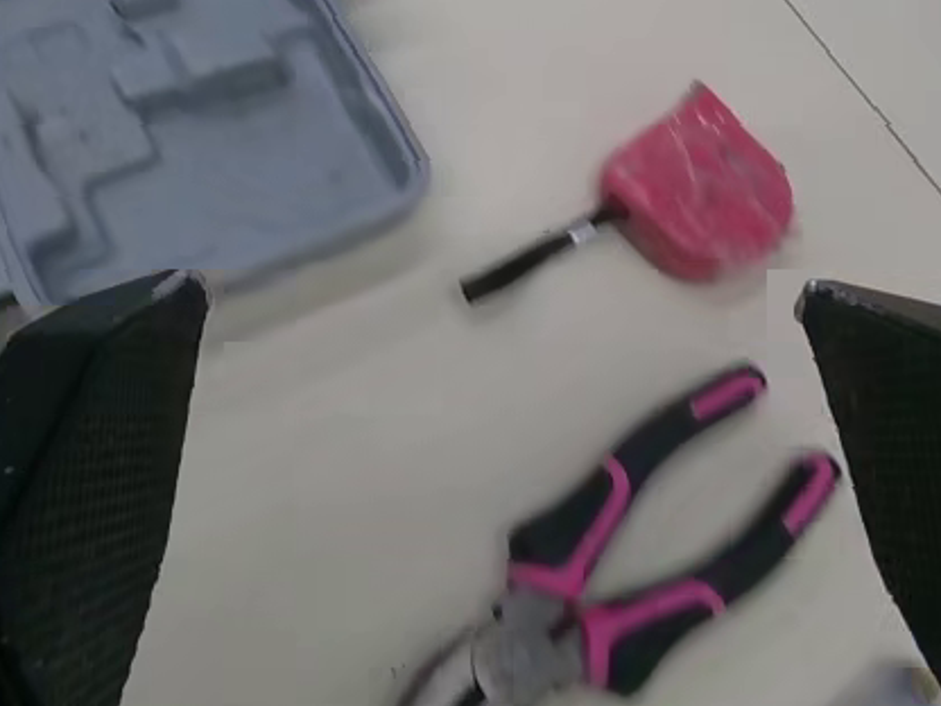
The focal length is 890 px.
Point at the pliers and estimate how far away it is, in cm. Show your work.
Position in the image: (544, 641)
Edge pixels: (519, 525), (650, 672)
Span in the image = sqrt((650 - 519)^2 + (672 - 525)^2) = 197 px
Real span: about 4.8 cm
Depth = focal length * real span / span in the image = 890 * 4.8 / 197 = 21.7 cm
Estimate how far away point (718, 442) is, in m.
0.266
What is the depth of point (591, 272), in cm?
28.4
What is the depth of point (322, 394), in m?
0.249
